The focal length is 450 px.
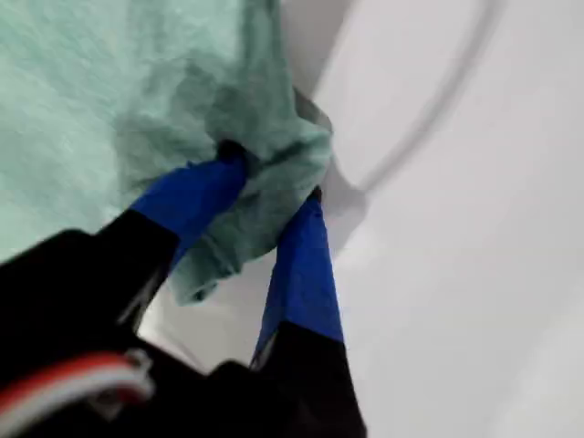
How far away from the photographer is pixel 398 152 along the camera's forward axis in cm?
17.5

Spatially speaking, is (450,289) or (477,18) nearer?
(477,18)

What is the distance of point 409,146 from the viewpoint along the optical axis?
0.17m

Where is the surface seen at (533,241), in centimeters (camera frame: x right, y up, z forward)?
(9.9, -0.9, 18.4)

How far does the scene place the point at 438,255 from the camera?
7.71 inches

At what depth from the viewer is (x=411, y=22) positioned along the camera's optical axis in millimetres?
152

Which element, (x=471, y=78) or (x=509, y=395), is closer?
(x=471, y=78)

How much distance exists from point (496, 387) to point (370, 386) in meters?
0.06

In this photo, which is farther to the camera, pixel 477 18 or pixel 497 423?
pixel 497 423

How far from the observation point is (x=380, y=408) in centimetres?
25.4

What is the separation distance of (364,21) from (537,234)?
0.11 m

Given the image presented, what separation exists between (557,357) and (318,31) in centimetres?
18.1

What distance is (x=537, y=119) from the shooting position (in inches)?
6.28

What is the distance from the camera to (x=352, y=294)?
8.58 inches

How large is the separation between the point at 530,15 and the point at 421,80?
0.04 m

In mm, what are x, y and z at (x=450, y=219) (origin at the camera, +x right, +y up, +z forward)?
(67, 0, 186)

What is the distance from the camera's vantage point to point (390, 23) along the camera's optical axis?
153 mm

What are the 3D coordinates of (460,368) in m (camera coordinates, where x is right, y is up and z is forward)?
(0.086, -0.075, 0.226)

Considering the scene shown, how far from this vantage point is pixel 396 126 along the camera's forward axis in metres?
0.17

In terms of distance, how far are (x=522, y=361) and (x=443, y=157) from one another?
114mm

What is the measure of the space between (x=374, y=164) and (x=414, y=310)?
0.08 meters
